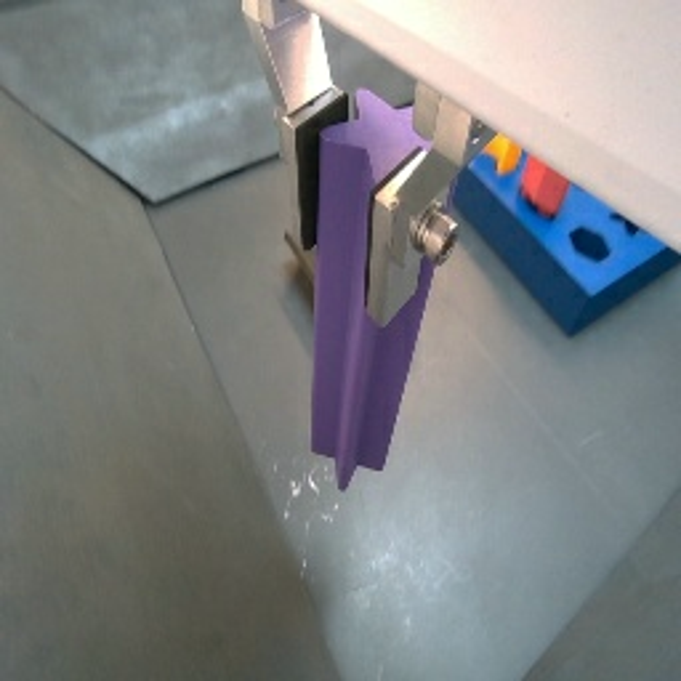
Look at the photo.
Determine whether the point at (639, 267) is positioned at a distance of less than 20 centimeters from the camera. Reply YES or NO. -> NO
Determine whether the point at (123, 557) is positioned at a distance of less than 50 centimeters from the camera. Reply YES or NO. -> YES
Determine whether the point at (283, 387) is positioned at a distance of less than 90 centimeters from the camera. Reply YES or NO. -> YES
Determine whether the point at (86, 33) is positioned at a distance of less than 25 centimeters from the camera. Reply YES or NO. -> NO
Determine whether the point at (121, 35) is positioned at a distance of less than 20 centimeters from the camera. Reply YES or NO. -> NO
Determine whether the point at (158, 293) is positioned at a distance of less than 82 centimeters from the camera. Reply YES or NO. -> YES
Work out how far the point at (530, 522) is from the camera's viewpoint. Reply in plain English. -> I'd estimate 34.5 centimeters.
